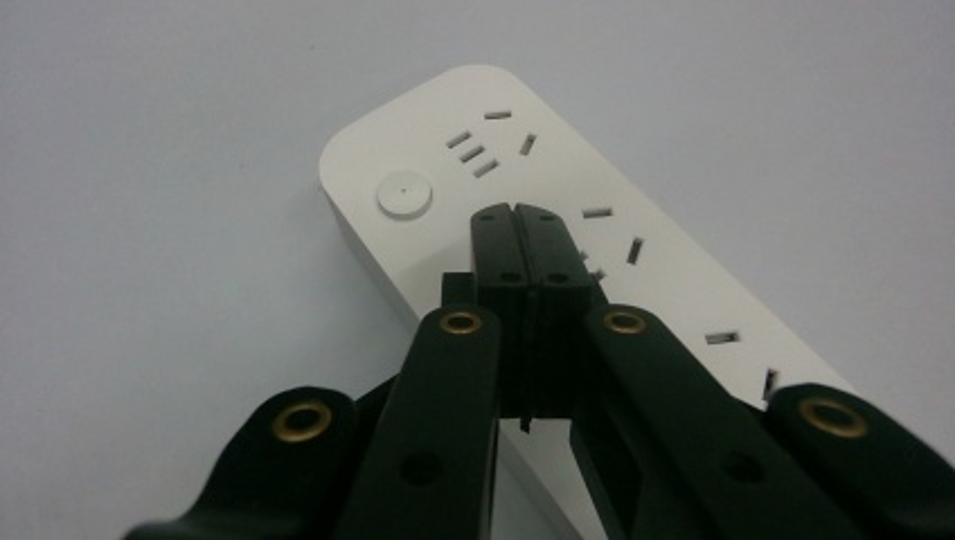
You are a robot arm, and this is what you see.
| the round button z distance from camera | 0.13 m |
